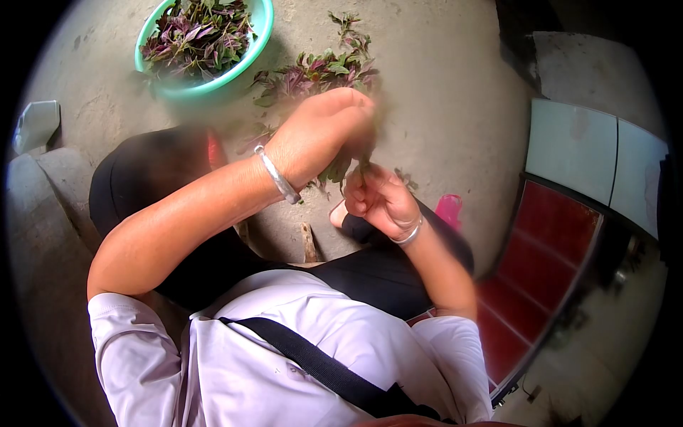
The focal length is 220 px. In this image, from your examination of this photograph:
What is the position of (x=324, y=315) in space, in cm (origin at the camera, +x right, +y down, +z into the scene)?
(-1.7, 11.3, 22.0)

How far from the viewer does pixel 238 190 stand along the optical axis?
147 millimetres

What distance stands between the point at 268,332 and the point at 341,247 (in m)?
0.61

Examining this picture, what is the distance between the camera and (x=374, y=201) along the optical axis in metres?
0.30

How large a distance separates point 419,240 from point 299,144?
227mm

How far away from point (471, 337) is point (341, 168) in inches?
11.61

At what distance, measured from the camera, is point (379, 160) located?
2.373 feet

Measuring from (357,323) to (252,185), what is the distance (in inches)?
6.69

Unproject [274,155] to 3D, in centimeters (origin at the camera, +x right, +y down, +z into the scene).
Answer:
(-4.7, -4.1, 15.1)

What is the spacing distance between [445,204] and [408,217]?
0.69 metres

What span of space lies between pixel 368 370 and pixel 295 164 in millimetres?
190

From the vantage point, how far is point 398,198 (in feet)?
0.85

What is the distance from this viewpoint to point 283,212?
0.66 meters

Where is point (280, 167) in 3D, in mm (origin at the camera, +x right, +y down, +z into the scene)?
(-43, -31, 152)

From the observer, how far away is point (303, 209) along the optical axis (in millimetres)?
678

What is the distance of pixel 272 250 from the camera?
695mm

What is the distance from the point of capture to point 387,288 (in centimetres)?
41.6

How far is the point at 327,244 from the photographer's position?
757 mm
